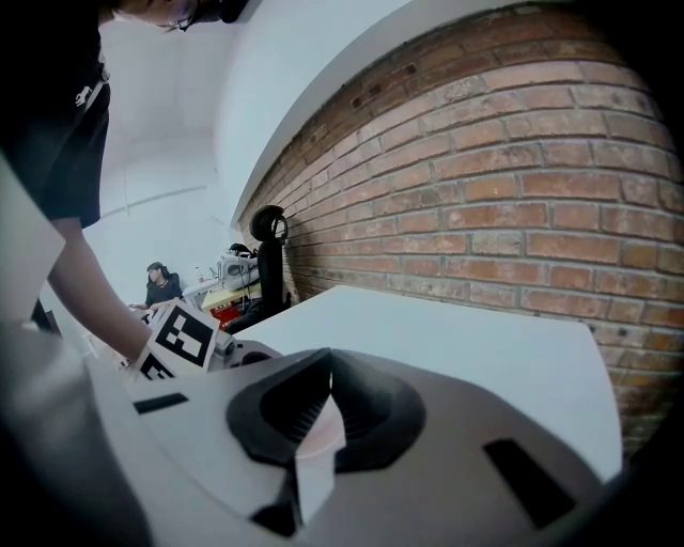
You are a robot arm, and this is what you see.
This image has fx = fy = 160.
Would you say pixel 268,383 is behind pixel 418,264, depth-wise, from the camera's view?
Nope
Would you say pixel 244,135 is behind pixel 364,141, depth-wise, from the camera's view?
Yep
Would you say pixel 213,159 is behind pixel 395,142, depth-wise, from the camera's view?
Yep
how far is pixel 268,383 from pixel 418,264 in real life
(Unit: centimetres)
43.6
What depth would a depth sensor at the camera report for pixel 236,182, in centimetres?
102.4
